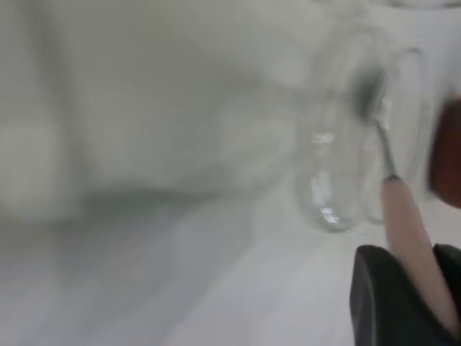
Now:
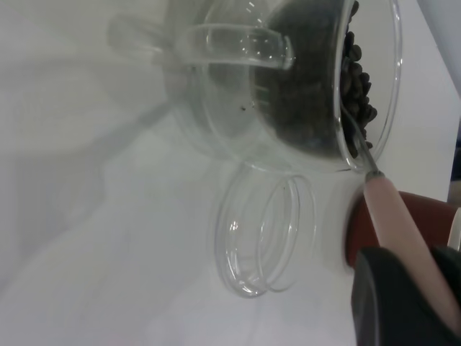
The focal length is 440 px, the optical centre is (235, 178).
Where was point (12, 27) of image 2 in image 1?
out of view
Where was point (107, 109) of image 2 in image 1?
out of view
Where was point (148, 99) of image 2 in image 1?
out of view
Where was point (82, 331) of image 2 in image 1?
[109, 259]
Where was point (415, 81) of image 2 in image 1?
out of view
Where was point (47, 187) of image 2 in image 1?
out of view
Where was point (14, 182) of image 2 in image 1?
out of view
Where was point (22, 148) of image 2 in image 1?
out of view
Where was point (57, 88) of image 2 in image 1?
out of view
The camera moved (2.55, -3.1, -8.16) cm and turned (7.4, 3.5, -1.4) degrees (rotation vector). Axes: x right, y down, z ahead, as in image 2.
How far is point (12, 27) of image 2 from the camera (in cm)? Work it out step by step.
Same point in image 1: out of view, so can't triangulate
Depth ≈ 14.7 cm
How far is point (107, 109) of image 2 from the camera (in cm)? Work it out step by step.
Same point in image 1: out of view, so can't triangulate
Depth ≈ 18.2 cm
